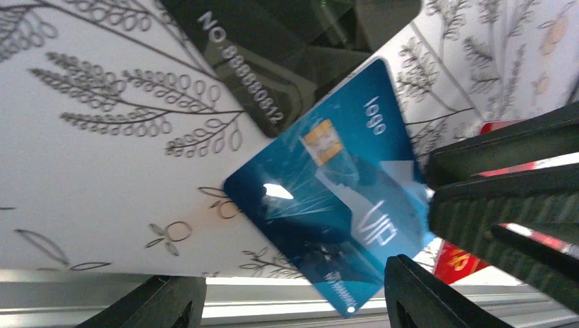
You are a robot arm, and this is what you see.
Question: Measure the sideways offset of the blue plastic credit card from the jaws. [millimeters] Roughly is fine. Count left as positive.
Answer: -9

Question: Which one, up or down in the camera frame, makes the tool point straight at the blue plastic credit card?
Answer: up

